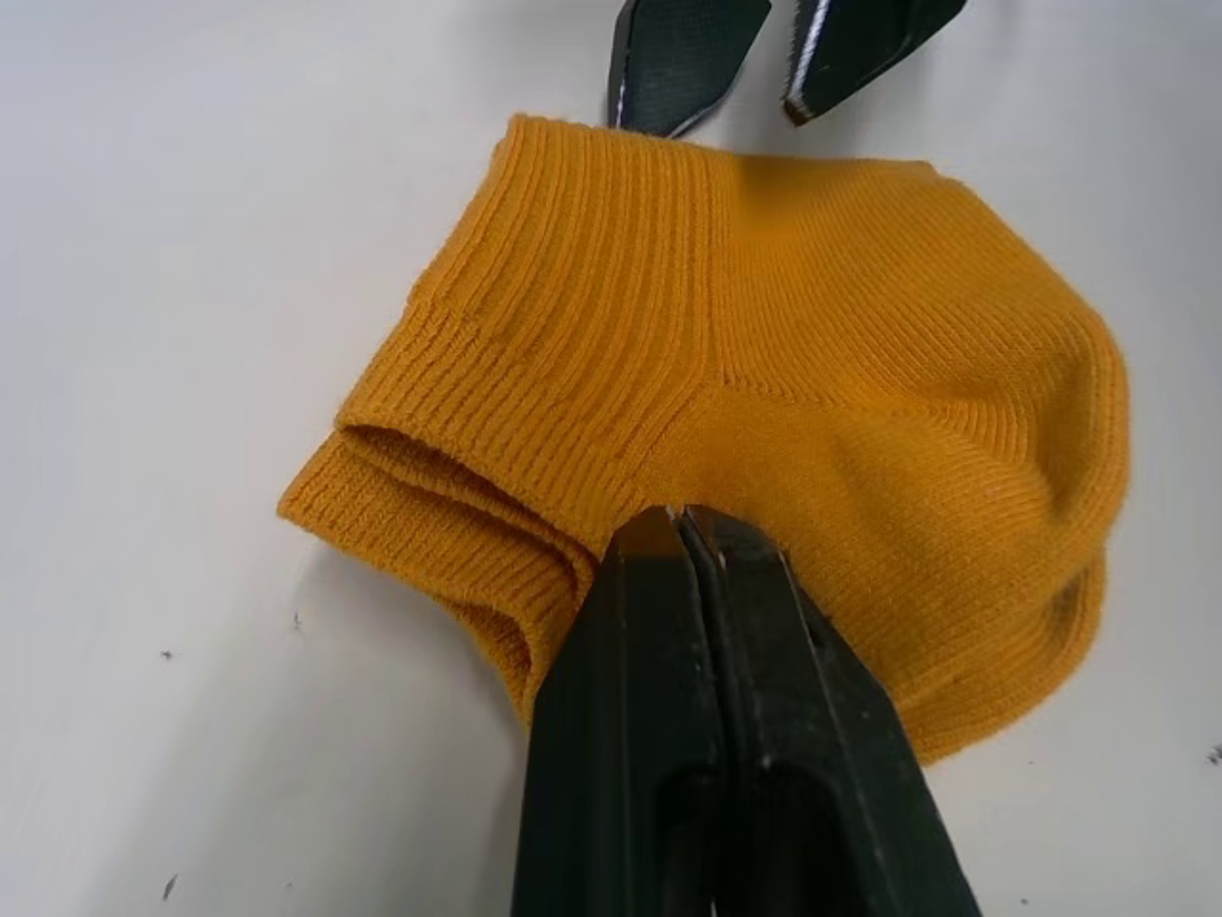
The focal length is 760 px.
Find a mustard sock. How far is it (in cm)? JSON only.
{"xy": [821, 352], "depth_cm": 11.1}
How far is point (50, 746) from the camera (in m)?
0.094
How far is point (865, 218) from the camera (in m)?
0.122
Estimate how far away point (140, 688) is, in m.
0.098
